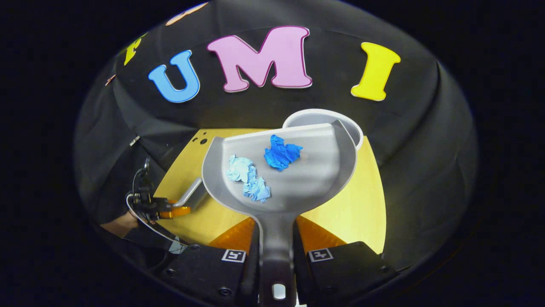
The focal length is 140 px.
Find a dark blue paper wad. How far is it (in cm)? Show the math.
Location: (282, 153)
Opposite edges: (267, 148), (295, 161)
Span in pixels = √((295 - 267)² + (161 - 148)²) = 31 px
True span ≈ 4.5 cm
Depth = focal length × true span / span in pixels = 140 × 4.5 / 31 = 20.3 cm
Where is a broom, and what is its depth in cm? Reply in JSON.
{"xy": [191, 194], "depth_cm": 33.8}
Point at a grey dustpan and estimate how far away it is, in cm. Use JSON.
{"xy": [314, 170], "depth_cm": 17.1}
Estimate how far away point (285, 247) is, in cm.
8.8
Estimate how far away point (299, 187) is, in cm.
16.5
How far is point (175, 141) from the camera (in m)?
0.833
